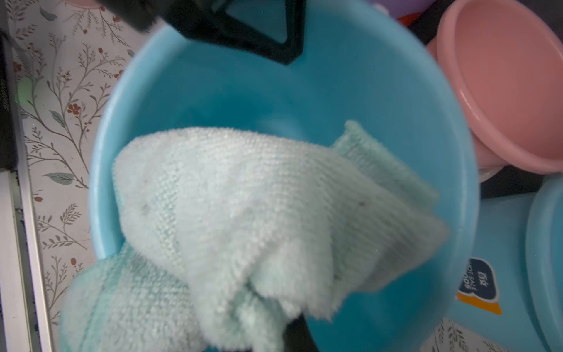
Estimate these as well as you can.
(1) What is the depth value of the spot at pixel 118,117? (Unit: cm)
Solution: 10.4cm.
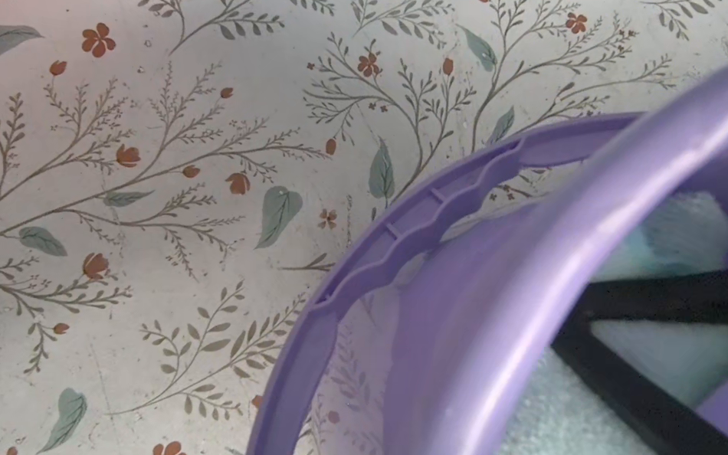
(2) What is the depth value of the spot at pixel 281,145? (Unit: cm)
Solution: 27.7cm.
